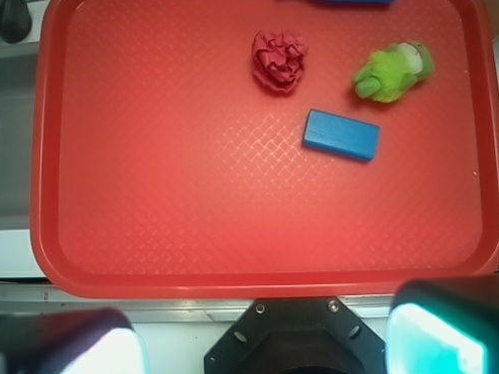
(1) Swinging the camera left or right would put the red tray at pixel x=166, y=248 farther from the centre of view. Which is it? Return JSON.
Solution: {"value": "right"}
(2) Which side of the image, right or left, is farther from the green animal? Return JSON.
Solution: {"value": "left"}
